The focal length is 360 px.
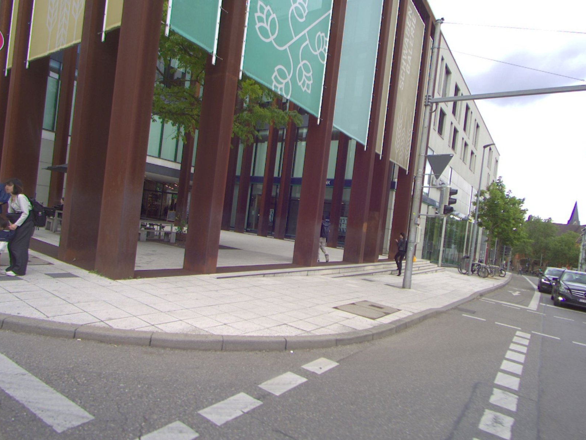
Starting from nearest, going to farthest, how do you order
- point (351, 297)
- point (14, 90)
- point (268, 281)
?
point (351, 297)
point (268, 281)
point (14, 90)

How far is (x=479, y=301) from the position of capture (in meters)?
11.4

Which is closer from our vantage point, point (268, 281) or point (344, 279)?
point (268, 281)

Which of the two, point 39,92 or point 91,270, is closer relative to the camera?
point 91,270

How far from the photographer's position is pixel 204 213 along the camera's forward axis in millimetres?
8188

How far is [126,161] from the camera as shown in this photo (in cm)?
646

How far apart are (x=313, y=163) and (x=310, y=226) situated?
77.5 inches

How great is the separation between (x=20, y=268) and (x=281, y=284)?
4.79 m

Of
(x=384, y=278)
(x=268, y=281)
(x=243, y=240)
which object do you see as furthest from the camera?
(x=243, y=240)

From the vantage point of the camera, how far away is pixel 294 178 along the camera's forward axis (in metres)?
27.4

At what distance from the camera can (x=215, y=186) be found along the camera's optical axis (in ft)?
26.6

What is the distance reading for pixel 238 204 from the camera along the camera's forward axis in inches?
1111

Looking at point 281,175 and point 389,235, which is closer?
point 389,235

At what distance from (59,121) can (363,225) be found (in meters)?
16.7

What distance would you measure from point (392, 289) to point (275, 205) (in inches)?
735

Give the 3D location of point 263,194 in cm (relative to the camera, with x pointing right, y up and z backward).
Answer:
(-219, 179, -2676)

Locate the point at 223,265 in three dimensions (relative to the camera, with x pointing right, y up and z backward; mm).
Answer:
(-1887, -1187, -9877)

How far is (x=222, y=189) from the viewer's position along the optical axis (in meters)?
8.26

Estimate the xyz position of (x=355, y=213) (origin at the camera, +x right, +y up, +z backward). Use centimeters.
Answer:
(260, 24, -1483)

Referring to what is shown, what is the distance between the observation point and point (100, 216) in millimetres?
6859

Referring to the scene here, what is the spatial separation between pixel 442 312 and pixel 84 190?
8.38 metres

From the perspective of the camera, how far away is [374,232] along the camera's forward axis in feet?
52.4

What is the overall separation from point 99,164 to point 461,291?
11.9m
